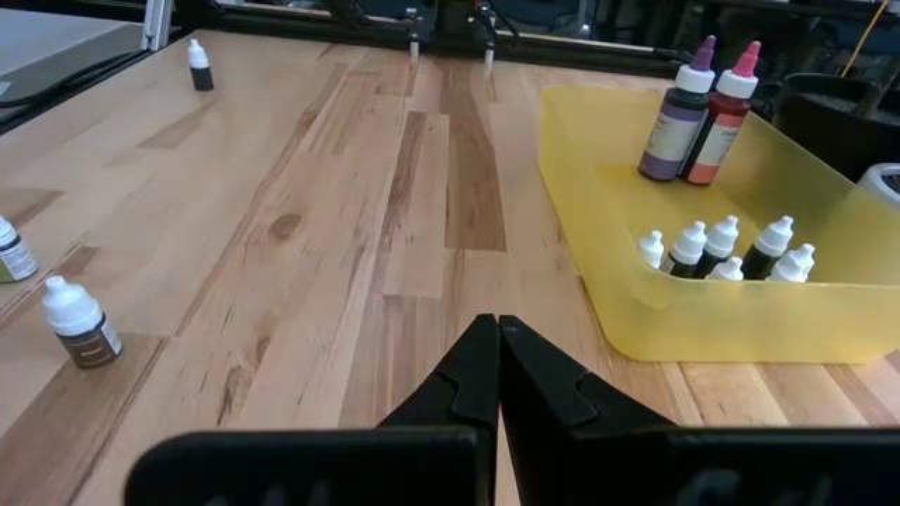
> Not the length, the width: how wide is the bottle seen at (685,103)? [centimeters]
3.6 centimeters
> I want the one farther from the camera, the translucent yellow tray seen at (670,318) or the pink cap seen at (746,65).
the pink cap
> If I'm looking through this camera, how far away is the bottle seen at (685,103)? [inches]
14.7 inches
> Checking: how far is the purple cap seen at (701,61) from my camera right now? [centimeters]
36.1 centimeters
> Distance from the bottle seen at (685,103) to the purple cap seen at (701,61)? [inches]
1.3 inches
